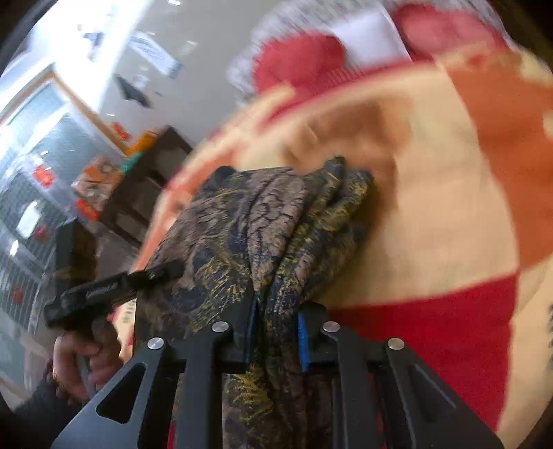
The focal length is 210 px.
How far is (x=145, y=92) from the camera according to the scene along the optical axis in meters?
1.272

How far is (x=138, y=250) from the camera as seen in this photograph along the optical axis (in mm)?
2114

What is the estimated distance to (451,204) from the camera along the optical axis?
4.48 inches

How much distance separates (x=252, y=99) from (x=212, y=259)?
38.08 inches

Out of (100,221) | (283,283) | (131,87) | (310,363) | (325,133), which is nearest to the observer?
(310,363)

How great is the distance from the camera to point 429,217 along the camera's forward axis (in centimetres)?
12.3

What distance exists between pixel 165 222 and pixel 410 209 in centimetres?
47.2

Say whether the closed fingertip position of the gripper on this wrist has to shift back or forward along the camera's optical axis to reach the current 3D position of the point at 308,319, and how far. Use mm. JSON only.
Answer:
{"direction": "back", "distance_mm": 44}

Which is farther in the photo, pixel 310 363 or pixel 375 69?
pixel 375 69

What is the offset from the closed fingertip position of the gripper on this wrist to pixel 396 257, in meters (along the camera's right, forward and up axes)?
(0.081, 0.000, 0.019)

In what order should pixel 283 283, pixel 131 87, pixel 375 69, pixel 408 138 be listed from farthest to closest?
pixel 131 87, pixel 375 69, pixel 408 138, pixel 283 283

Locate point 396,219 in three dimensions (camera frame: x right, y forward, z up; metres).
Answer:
(0.089, 0.140, 0.009)

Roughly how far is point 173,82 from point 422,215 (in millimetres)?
1771

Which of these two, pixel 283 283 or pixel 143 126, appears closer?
pixel 283 283

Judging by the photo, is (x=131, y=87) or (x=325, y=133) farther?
(x=131, y=87)

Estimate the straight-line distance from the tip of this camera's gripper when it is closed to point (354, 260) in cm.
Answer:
5.9

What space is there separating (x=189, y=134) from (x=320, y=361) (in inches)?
77.01

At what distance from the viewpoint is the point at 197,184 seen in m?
0.398

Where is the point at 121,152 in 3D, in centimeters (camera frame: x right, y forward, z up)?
(-182.8, 187.8, 92.7)

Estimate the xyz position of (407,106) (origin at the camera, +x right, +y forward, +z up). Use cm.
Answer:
(12.4, 14.8, 11.9)

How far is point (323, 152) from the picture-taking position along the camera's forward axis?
0.662 feet

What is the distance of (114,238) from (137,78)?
5.575ft

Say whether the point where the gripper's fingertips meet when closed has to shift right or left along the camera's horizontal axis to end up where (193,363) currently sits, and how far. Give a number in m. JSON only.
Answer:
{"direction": "left", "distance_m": 0.029}

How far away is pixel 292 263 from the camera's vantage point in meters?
0.107

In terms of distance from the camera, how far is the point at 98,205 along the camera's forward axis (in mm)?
1437

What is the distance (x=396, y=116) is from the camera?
0.490 ft

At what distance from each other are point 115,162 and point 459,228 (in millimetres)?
2774
